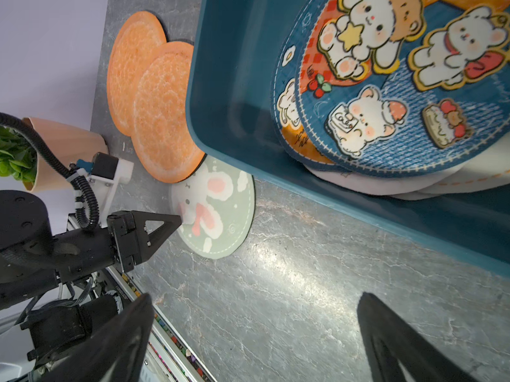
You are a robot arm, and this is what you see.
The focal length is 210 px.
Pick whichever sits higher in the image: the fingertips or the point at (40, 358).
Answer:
the fingertips
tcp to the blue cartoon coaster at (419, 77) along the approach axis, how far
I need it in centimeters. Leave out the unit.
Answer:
12.4
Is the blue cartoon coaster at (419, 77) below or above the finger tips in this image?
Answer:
above
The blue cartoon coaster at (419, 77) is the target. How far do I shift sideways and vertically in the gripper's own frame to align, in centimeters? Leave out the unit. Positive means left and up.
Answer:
-12.9, 8.5
